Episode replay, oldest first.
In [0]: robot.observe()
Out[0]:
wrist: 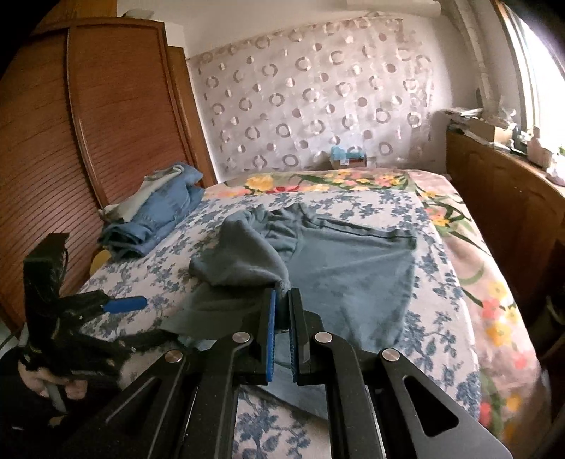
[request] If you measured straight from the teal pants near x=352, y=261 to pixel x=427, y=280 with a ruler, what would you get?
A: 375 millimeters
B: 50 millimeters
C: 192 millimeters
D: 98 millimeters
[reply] D: 98 millimeters
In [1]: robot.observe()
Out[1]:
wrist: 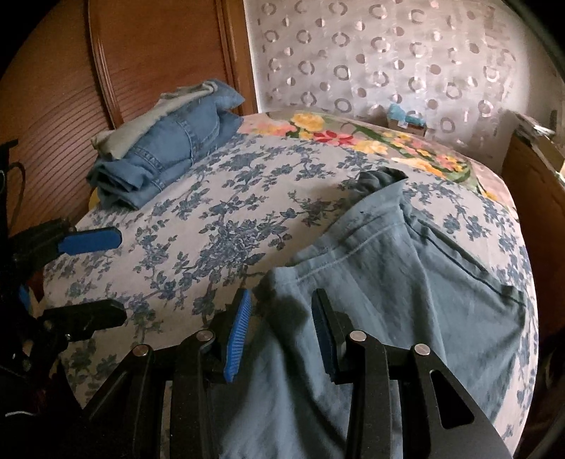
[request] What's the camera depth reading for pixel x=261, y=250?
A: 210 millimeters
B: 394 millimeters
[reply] A: 210 millimeters
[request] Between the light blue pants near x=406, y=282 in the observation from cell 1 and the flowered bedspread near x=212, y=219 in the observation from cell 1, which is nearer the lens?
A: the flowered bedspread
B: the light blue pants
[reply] B: the light blue pants
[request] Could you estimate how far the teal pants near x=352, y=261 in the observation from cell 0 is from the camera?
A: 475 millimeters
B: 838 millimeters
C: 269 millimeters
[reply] C: 269 millimeters
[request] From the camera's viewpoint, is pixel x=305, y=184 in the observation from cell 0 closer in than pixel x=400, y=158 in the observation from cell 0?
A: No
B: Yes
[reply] B: Yes
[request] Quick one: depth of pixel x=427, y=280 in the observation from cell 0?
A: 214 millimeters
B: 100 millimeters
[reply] A: 214 millimeters
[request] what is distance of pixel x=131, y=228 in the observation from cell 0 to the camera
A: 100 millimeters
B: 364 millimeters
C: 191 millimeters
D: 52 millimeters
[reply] B: 364 millimeters
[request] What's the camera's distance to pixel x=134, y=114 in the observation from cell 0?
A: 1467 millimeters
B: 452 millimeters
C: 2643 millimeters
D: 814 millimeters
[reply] D: 814 millimeters
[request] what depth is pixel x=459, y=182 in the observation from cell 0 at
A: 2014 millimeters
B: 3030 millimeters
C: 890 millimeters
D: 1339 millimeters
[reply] D: 1339 millimeters
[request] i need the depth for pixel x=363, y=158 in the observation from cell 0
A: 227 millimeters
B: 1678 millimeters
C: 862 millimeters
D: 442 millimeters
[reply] B: 1678 millimeters
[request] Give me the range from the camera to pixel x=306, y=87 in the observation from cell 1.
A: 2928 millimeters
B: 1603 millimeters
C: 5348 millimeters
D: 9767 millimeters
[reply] B: 1603 millimeters
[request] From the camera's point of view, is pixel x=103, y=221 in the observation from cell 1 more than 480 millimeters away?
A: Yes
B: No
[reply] B: No
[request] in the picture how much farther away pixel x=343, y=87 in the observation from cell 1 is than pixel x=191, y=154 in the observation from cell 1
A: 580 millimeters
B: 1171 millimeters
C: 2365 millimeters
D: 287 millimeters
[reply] B: 1171 millimeters
